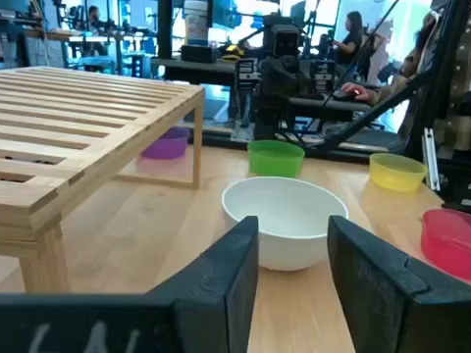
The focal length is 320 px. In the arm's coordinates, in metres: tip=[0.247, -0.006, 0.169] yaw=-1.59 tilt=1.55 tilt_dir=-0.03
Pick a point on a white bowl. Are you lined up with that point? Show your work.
White bowl: pixel (285, 218)
Going straight down, the gripper lands: below the image
Gap right in the image: about 0.030 m
Gap up in the image: about 0.277 m
Image right, in the arm's axes = (cos(yaw), sin(yaw)) = (cos(-1.59), sin(-1.59)) = (-0.019, -1.000)
Image up, in the arm's axes = (-sin(yaw), cos(yaw)) = (1.000, -0.019)
Move = gap right * image right + gap up * image up = 0.030 * (-0.019, -1.000) + 0.277 * (1.000, -0.019) = (0.276, -0.035) m
Target = tip + move = (0.247, -0.006) + (0.276, -0.035) = (0.523, -0.041) m
Distance to move = sqrt(0.276^2 + (-0.035)^2) = 0.278 m
Lined up (within 0.02 m)? 0.278 >= 0.02, so no
